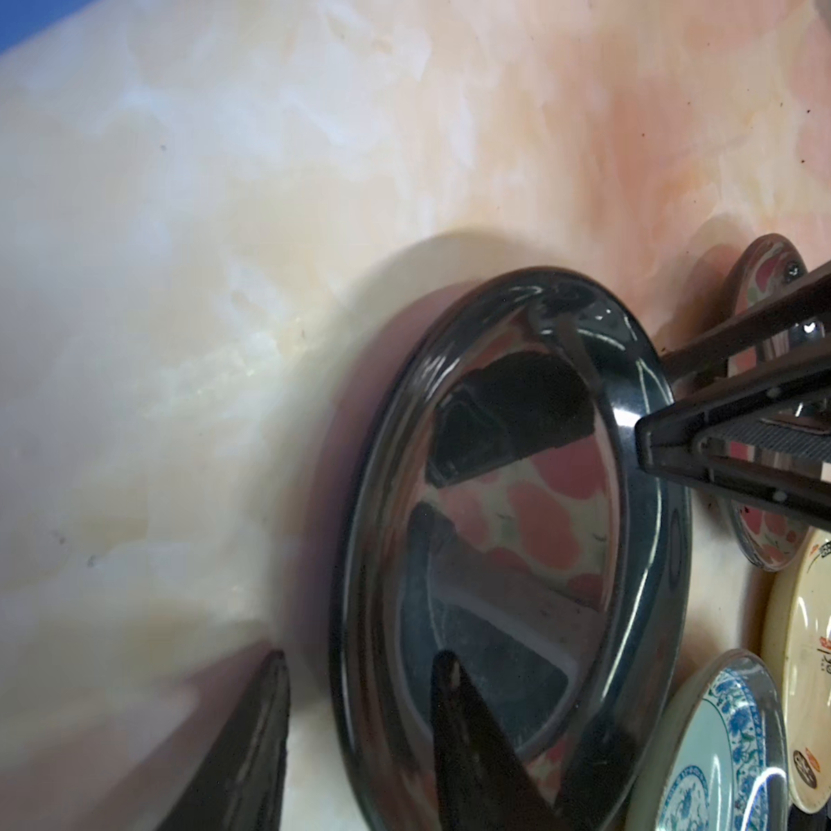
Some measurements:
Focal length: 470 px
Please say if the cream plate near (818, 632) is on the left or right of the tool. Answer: right
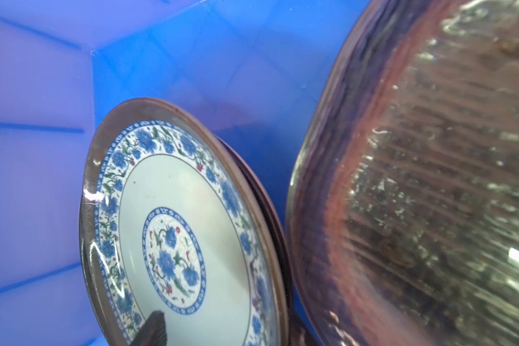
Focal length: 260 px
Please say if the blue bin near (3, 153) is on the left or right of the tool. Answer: left
